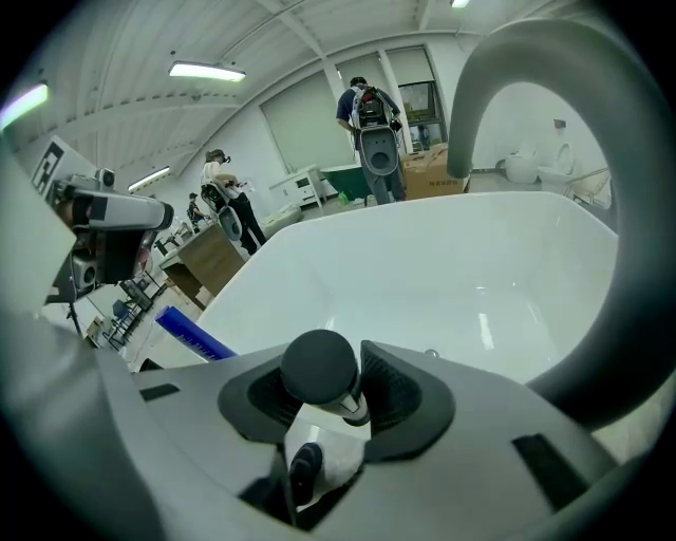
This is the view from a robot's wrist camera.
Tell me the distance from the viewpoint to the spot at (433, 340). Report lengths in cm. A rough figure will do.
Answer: About 65 centimeters.
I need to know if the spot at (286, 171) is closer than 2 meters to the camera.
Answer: No.
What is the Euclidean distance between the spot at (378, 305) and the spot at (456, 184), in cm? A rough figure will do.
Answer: About 190 centimeters.
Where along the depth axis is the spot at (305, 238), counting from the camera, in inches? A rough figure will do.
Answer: About 34 inches.
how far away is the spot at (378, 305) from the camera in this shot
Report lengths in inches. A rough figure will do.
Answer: About 34 inches.
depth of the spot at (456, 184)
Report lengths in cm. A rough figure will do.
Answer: About 159 centimeters.
